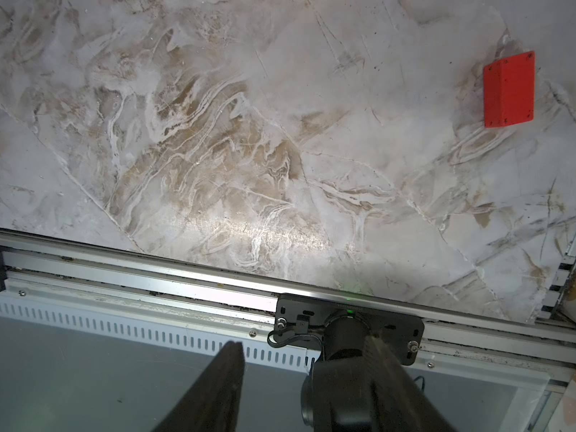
Question: Give the depth of point (563, 169) relative to the camera.
A. 25 millimeters
B. 54 millimeters
C. 248 millimeters
D. 116 millimeters
Answer: C

Question: how far away is point (76, 394) from point (193, 135)
A. 473 millimeters
B. 161 millimeters
C. 275 millimeters
Answer: A

Question: What's the distance to point (528, 250) from the camera position?
A. 275 millimeters
B. 136 millimeters
Answer: A

Question: Measure the straight-line distance from point (562, 258) to point (283, 374).
A. 397 millimeters
B. 694 millimeters
C. 1213 millimeters
Answer: A

